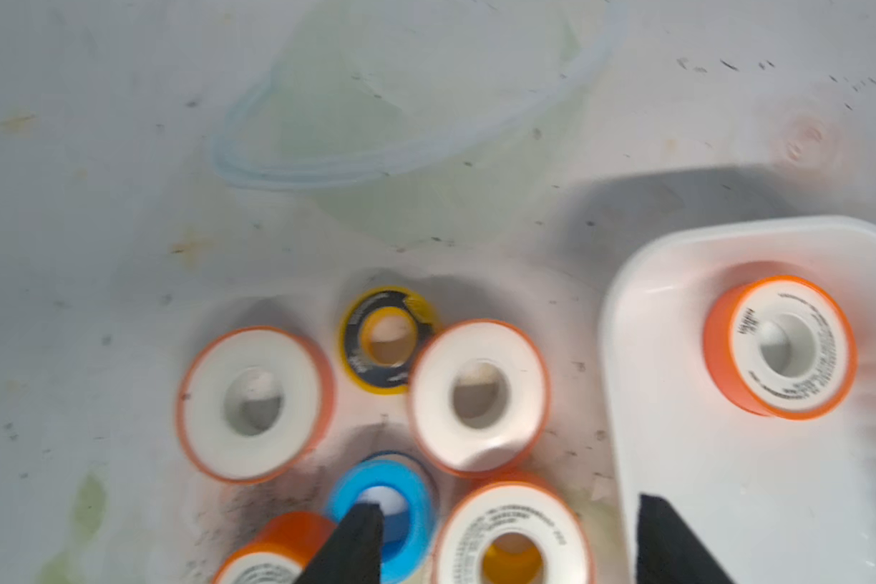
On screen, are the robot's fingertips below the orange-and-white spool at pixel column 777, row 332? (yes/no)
Yes
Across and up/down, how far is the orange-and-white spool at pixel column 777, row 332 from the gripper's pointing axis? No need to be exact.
Right 14 centimetres and down 7 centimetres
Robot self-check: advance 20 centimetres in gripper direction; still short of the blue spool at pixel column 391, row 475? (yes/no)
No
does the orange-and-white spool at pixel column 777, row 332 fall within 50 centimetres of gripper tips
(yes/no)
Yes
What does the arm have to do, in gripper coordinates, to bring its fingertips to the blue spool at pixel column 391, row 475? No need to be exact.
Left 6 centimetres, down 12 centimetres and forward 10 centimetres
